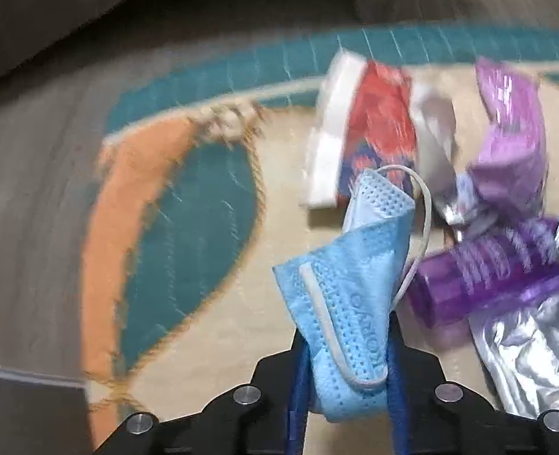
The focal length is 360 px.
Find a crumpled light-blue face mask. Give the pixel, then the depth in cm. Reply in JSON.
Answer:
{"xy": [343, 284], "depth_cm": 9.8}

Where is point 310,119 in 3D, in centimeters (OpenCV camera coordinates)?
(1.7, -6.4, 20.7)

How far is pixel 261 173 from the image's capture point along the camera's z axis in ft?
0.658

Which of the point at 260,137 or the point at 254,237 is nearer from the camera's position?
the point at 254,237

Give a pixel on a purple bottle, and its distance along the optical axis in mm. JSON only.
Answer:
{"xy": [483, 273], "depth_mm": 129}

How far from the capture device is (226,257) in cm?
18.5

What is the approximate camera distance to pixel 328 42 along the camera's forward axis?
0.745ft

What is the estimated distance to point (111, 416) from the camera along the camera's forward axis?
15.8 cm

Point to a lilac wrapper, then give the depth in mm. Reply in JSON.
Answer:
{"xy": [512, 133], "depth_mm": 162}

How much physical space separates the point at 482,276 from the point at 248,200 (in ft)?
0.409

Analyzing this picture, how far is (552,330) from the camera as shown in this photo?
0.399 ft

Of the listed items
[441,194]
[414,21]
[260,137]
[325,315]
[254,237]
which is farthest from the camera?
[414,21]

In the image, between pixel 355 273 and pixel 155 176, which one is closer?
pixel 355 273

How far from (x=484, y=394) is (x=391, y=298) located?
89mm

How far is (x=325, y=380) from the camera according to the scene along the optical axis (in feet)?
0.297

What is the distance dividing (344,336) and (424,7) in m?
0.750

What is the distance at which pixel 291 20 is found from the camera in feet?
2.057

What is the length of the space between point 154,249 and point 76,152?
0.533 m

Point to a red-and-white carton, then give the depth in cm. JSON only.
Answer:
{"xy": [366, 133], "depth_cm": 18.1}

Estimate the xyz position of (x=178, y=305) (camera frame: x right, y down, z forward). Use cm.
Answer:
(-5.4, 3.9, 17.8)

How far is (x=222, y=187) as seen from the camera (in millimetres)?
201

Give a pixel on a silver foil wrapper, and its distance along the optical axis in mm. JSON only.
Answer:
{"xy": [558, 366], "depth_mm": 111}
